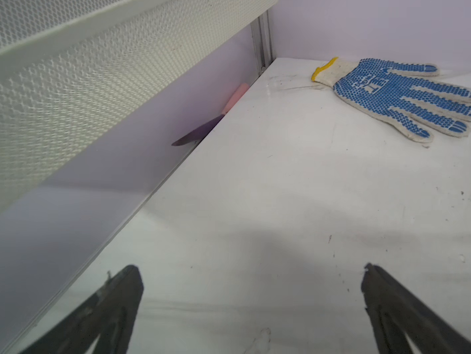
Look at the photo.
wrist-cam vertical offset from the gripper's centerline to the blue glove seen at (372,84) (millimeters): 18 up
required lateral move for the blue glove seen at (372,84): right
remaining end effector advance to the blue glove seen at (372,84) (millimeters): 280
